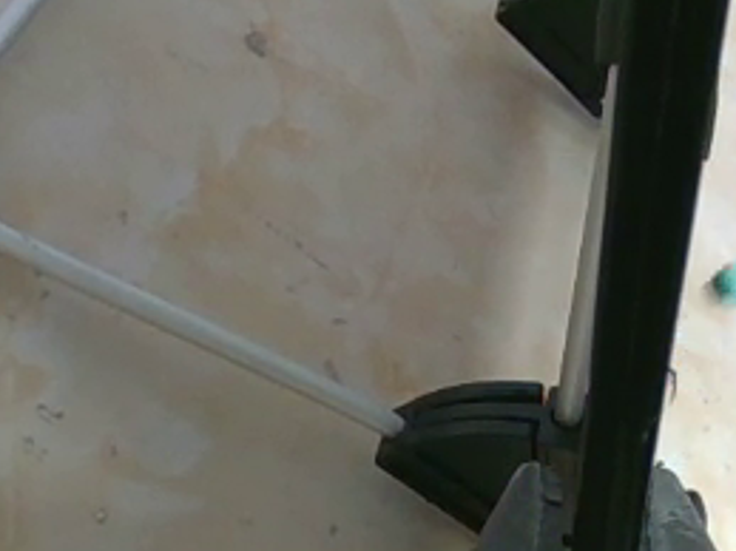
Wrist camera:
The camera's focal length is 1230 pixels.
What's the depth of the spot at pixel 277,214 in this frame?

About 26.8 cm.

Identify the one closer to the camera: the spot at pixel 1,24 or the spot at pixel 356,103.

The spot at pixel 1,24 is closer to the camera.

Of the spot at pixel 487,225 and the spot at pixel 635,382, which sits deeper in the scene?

Farther: the spot at pixel 487,225

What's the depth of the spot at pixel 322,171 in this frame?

The spot at pixel 322,171 sits about 28.3 cm away.

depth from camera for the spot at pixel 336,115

Close to 29.7 cm.

